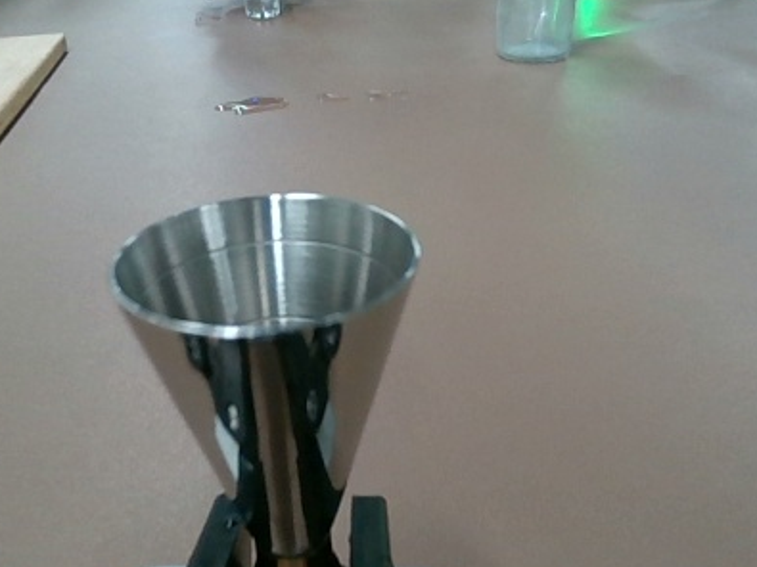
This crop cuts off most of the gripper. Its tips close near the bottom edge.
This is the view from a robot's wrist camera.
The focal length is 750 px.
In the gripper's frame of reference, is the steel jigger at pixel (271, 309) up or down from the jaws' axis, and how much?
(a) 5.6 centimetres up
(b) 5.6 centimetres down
a
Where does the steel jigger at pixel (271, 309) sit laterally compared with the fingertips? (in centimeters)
0.3 centimetres to the left.
